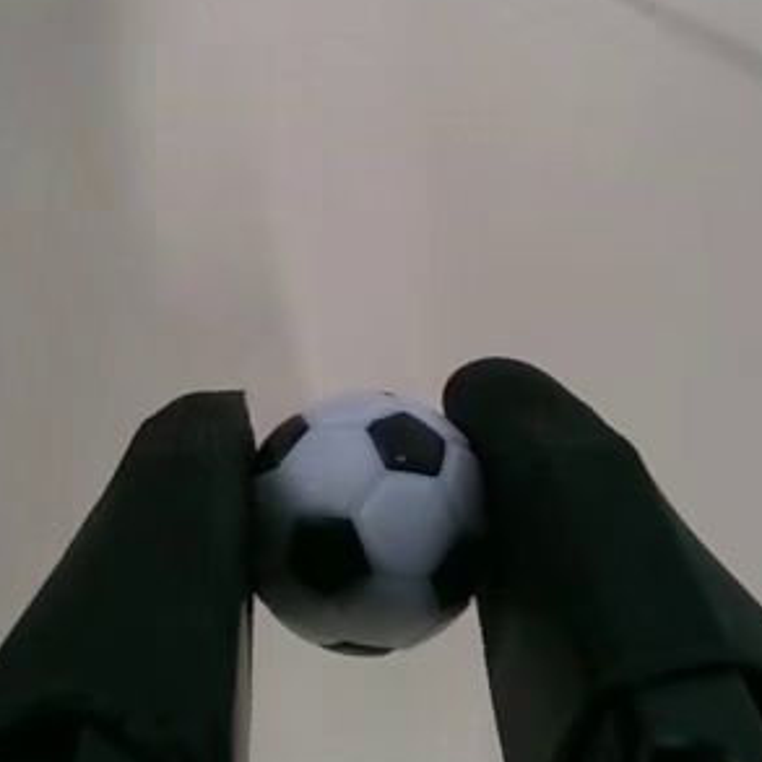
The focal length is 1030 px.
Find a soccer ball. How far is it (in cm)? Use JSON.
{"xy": [367, 521], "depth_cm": 7.9}
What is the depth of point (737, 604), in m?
0.065
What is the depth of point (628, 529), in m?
0.069
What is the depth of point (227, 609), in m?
0.065
